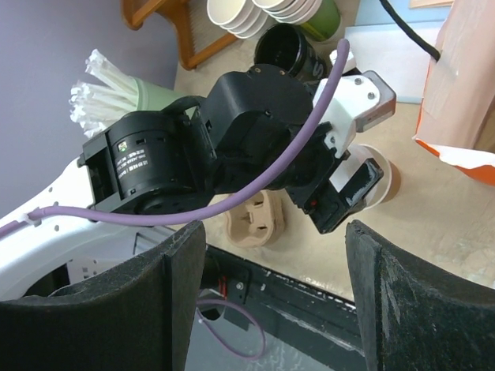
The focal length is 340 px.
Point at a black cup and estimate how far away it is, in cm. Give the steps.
Location: (285, 50)
Edge pixels: (259, 39), (326, 64)
Size in pixels = sqrt((326 - 259)^2 + (64 - 39)^2) = 72 px
Real size ≈ 11.5 cm
Distance from the camera = focal length * real size / size in pixels = 340 * 11.5 / 72 = 54.3 cm
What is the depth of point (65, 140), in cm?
70.9
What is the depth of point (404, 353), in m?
0.08
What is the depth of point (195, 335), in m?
0.74
